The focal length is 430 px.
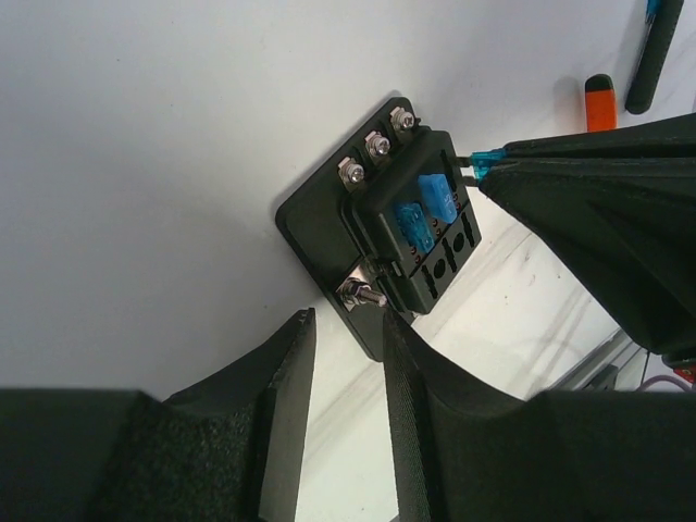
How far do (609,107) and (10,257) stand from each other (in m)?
0.313

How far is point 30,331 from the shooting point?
0.310 ft

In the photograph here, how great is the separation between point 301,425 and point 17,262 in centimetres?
7.6

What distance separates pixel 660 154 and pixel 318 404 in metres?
0.141

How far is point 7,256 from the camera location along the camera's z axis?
0.089 meters

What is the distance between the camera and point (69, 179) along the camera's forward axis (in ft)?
0.306

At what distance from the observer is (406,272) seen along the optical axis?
0.505ft

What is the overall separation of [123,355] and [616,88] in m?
0.367

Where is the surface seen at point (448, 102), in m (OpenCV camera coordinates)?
(0.043, -0.068, 0.181)

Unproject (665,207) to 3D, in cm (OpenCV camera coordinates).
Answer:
(8.2, -1.4, 10.9)

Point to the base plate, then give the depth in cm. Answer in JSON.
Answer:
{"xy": [310, 223], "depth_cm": 13.8}

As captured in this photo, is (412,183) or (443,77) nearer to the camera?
(412,183)

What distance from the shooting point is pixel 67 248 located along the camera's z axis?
9.6 centimetres

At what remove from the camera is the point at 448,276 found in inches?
6.79

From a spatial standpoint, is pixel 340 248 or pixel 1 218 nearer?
pixel 1 218

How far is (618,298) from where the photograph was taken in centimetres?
13.9

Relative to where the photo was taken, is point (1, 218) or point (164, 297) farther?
point (164, 297)

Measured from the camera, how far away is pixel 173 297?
0.380 feet
